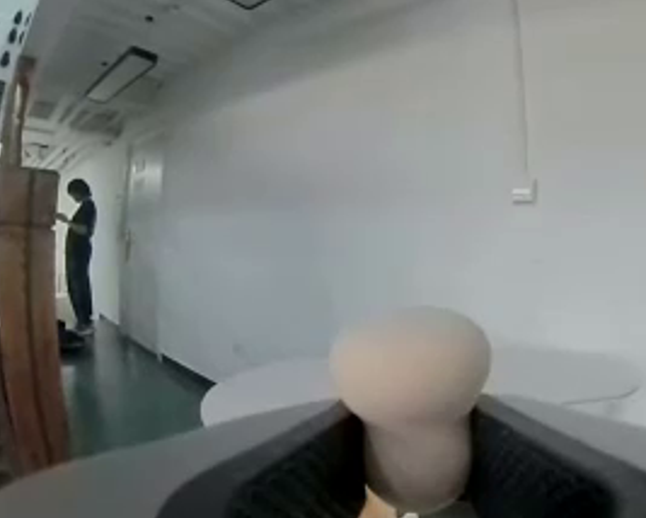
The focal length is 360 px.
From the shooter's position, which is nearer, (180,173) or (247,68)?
(247,68)

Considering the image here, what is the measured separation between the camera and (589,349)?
1.063m

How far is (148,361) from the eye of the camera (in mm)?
3299

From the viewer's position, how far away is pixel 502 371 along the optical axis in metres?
1.005

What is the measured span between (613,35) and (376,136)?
44.22 inches

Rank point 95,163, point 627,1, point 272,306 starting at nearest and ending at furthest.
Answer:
point 627,1 < point 272,306 < point 95,163

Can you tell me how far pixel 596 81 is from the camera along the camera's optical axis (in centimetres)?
97.9

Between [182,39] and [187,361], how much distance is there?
2500 mm

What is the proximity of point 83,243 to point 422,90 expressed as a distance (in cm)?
397.6

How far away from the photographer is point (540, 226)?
1169mm

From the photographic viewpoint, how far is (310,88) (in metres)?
1.978

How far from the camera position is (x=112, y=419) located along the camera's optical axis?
2.224 m

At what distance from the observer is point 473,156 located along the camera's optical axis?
134.0cm

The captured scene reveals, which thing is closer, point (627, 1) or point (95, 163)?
point (627, 1)

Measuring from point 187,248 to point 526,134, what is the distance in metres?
2.541

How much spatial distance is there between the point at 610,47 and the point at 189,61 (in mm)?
3143

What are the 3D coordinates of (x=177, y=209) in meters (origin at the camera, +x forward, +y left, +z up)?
(3.045, 1.211, 0.392)

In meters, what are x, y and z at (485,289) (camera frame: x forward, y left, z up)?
(1.331, -0.625, -0.129)

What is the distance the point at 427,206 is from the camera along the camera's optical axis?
4.903 feet

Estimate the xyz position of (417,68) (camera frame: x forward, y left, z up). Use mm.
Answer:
(1502, -404, 878)

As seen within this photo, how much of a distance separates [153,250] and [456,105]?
2.966 m

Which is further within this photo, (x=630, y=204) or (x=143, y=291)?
(x=143, y=291)

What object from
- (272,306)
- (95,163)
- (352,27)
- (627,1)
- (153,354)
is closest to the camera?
(627,1)
